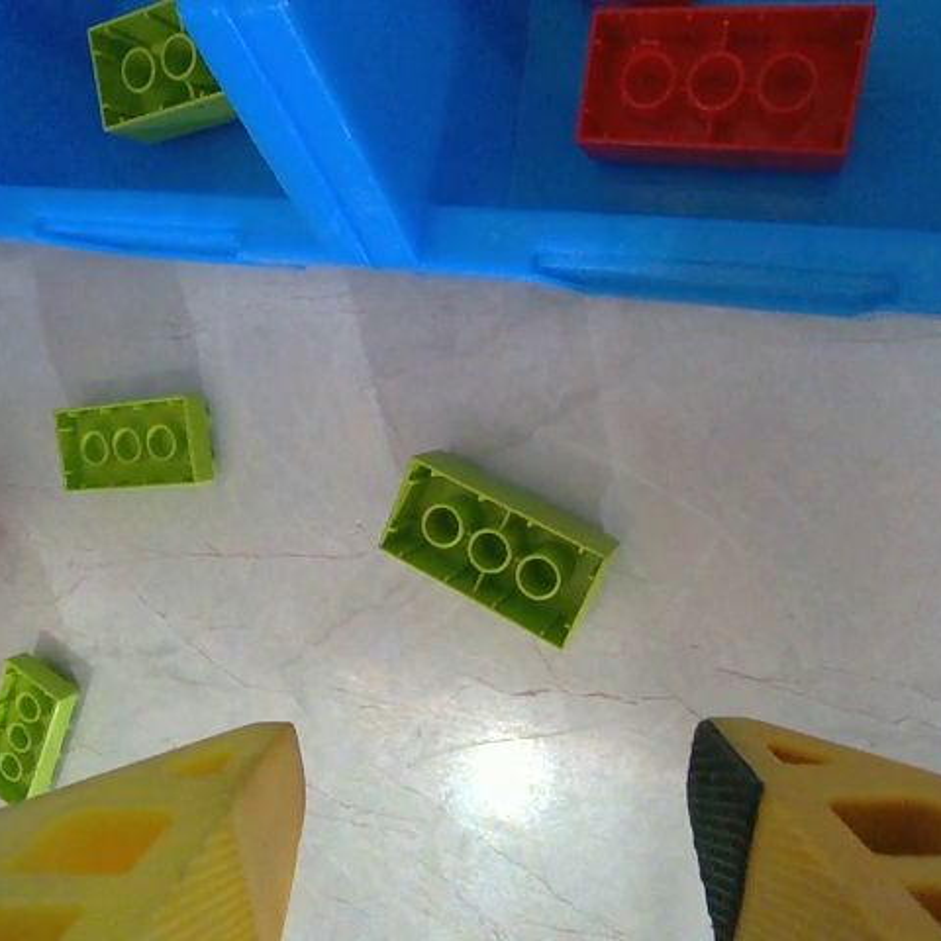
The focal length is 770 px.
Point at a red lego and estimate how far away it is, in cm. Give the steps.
Location: (718, 87)
Edge pixels: (585, 88), (859, 88)
Size in pixels = 859 - 585 = 274 px
True size ≈ 6.3 cm
Depth = focal length × true size / size in pixels = 770 × 6.3 / 274 = 17.7 cm
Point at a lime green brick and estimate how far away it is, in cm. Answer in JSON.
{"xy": [34, 706], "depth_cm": 32.2}
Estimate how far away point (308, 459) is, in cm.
26.5
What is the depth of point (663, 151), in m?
0.192
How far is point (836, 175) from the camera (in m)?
0.195
